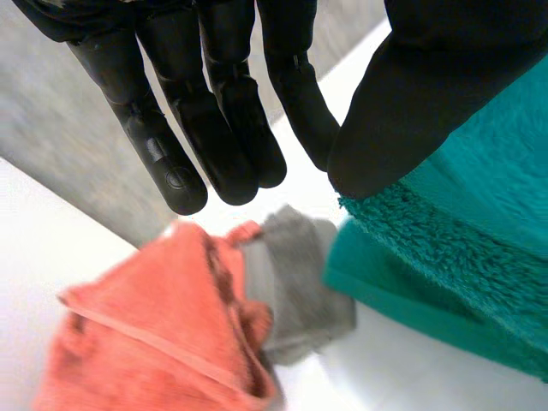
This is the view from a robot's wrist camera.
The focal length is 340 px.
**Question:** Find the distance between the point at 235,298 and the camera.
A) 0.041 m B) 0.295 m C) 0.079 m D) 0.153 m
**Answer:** B

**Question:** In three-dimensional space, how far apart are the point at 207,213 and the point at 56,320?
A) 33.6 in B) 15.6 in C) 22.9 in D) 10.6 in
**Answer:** D

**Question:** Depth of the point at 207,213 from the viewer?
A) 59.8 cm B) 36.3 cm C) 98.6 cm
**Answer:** A

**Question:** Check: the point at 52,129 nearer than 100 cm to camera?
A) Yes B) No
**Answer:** A

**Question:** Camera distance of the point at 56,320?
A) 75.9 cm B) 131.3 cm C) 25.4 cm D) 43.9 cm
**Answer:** D

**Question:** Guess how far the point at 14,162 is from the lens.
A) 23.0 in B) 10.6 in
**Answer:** A

